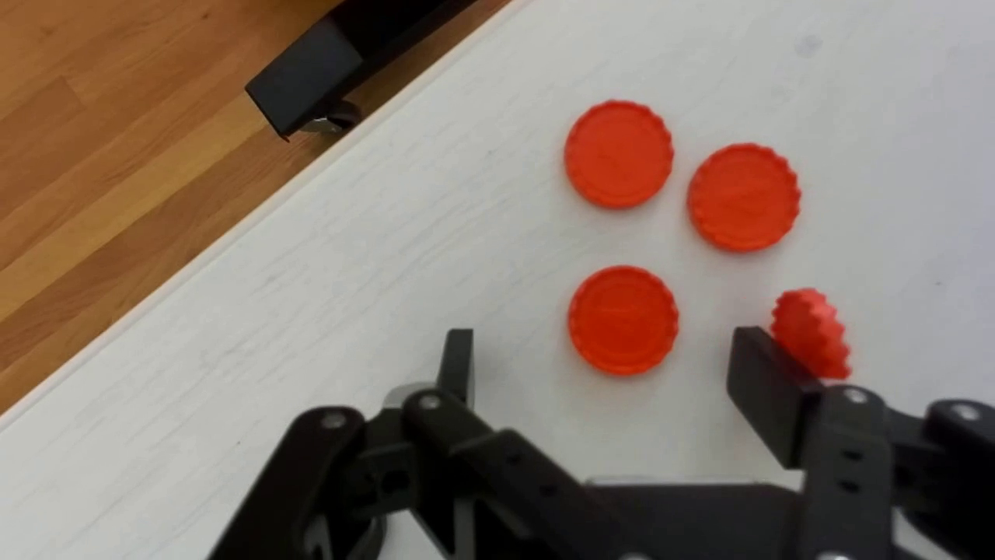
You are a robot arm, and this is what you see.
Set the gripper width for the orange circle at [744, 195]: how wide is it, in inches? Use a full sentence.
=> The width across the orange circle at [744, 195] works out to 1.3 in.
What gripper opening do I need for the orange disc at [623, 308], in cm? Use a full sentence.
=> The span of the orange disc at [623, 308] from edge to edge is 3.1 cm.
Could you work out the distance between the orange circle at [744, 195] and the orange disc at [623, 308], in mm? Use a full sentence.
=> Measured in 3D, the distance from the orange circle at [744, 195] to the orange disc at [623, 308] is 48 mm.
